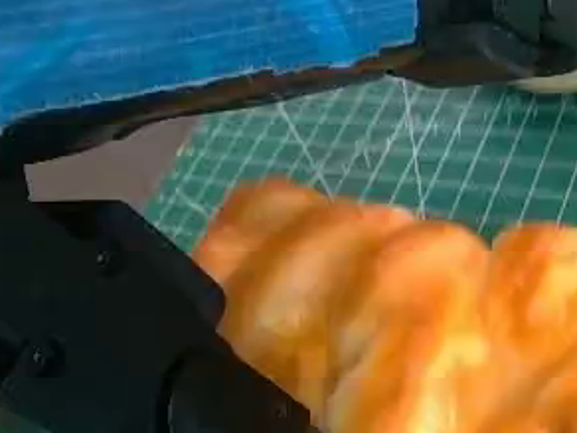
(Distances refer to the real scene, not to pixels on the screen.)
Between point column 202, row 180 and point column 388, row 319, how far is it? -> 13.6 centimeters.
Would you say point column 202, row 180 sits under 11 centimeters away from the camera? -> No.
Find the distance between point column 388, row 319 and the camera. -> 13.4 centimeters.
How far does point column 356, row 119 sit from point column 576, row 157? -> 7.4 centimeters.
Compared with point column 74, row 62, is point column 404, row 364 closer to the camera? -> No.
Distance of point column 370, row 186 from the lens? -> 22.2 centimeters.
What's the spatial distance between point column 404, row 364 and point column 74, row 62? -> 8.5 centimeters.
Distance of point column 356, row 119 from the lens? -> 24.2 centimeters.
